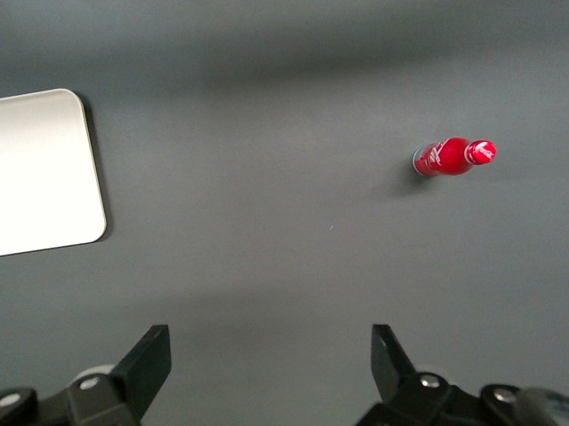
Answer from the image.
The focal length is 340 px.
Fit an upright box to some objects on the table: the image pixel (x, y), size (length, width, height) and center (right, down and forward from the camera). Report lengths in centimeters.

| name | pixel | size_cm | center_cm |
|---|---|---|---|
| red bottle | [453, 155] | [4.6, 3.9, 18.6] | [22.5, -7.7, 48.0] |

